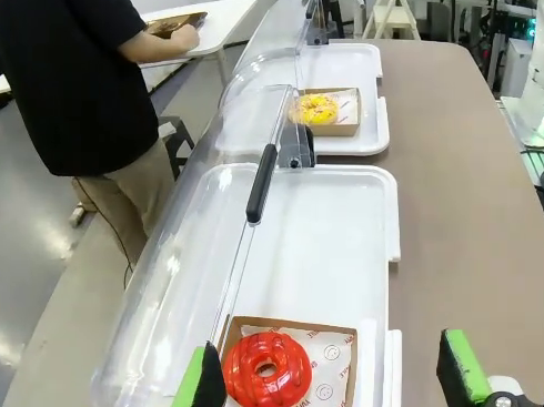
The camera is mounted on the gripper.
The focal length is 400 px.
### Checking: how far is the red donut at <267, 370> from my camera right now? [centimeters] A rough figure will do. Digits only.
41

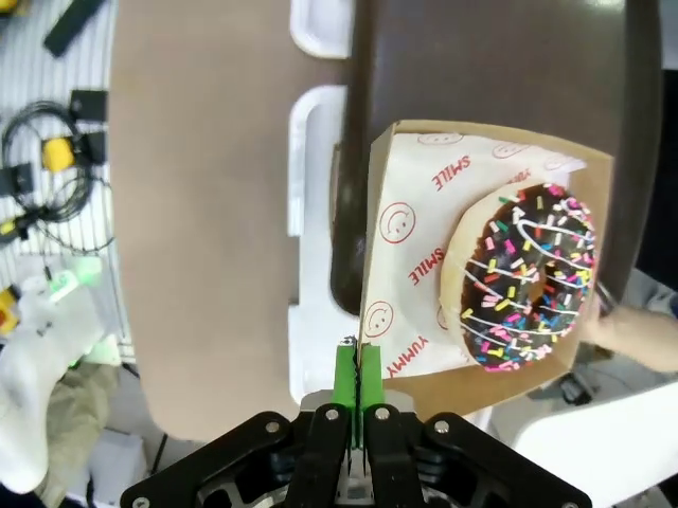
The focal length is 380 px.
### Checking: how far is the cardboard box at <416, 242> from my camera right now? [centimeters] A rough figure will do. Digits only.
16

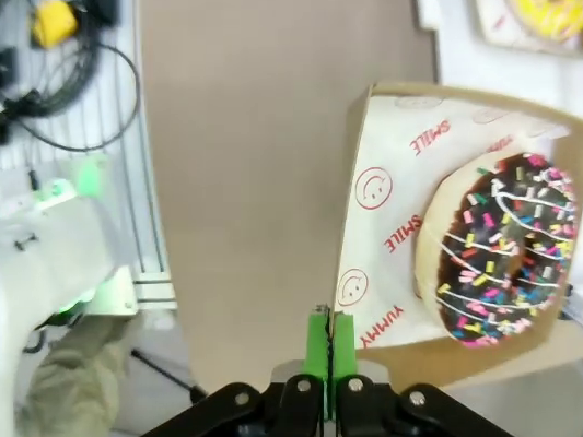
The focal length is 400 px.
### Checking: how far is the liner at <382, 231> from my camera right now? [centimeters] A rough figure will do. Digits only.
16

